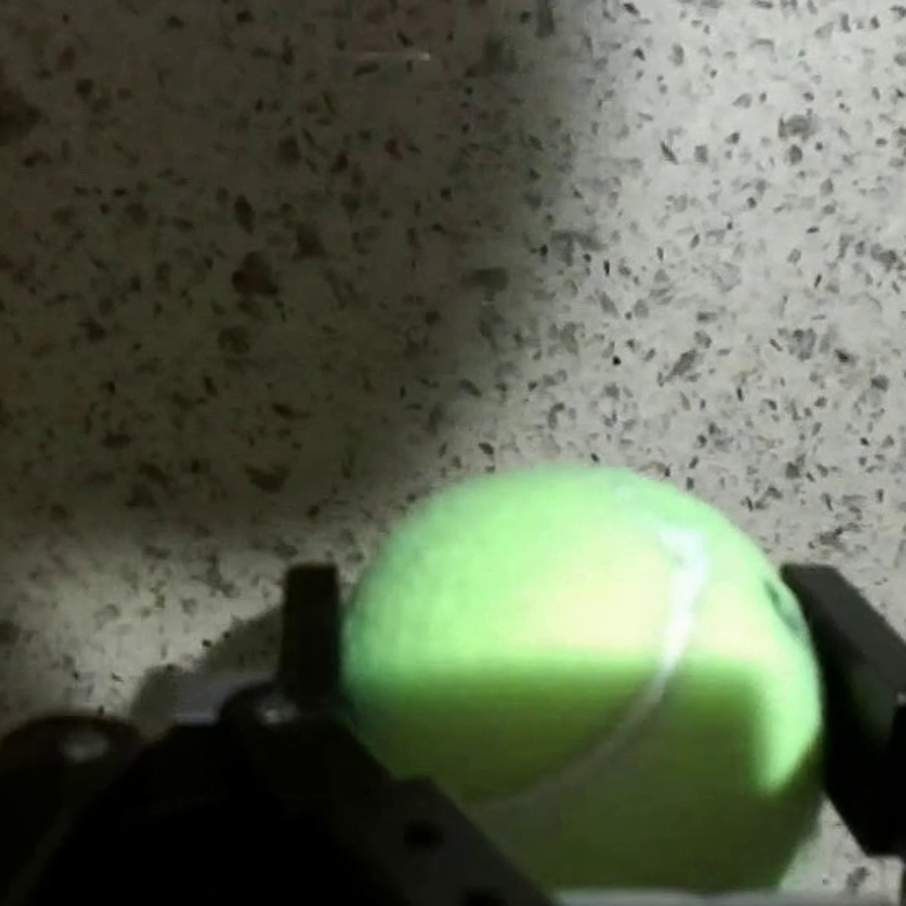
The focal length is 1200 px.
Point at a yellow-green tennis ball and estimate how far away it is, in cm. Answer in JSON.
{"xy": [582, 670], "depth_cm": 13.2}
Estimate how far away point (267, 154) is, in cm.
25.3
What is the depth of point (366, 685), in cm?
13.7
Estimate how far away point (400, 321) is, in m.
0.266
